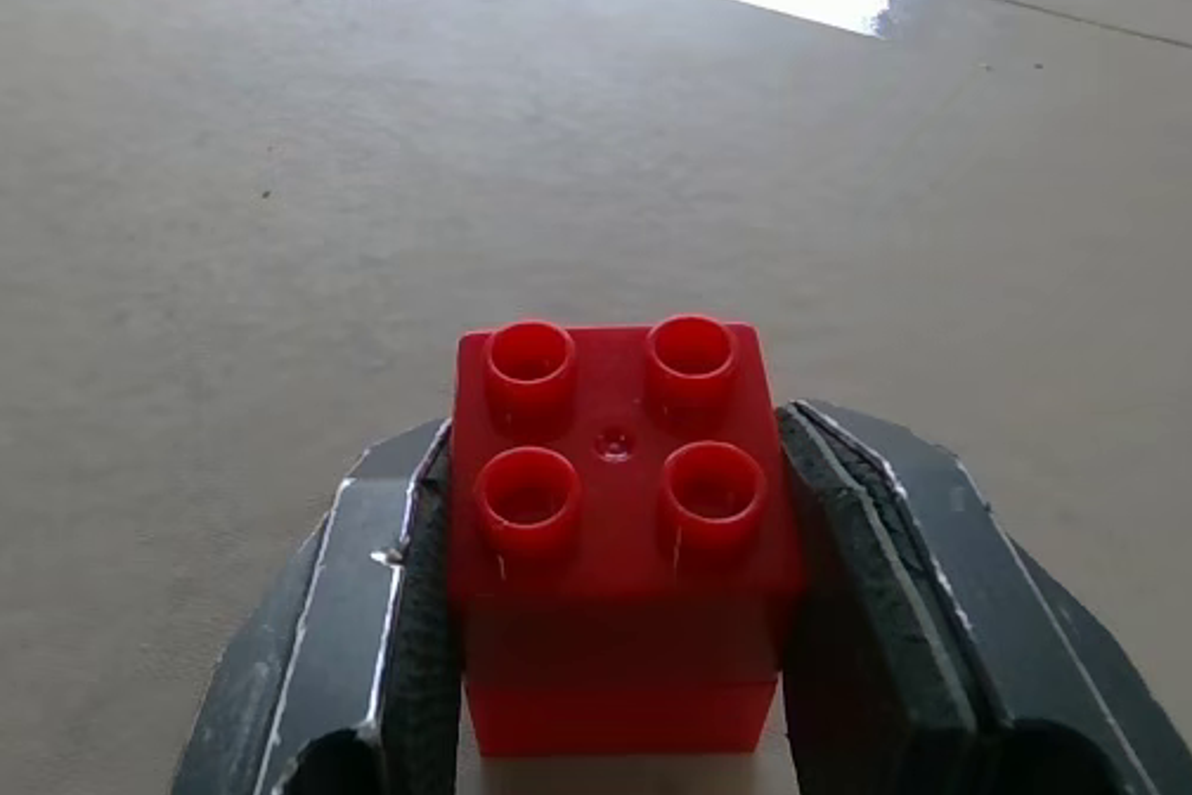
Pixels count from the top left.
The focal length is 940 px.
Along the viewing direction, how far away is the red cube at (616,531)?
That's 79 mm.
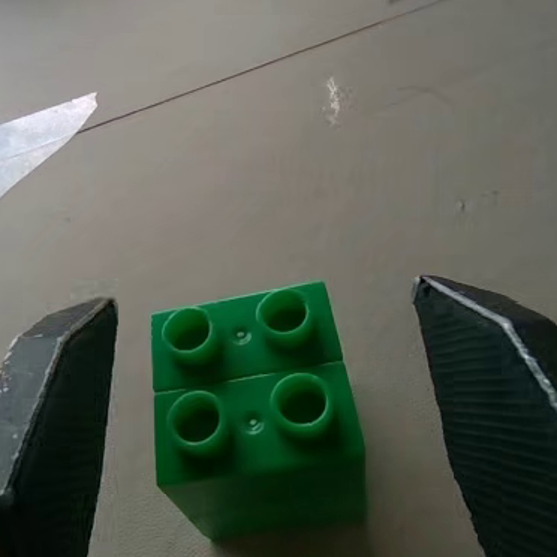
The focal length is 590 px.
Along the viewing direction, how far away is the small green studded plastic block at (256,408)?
That's 95 mm.
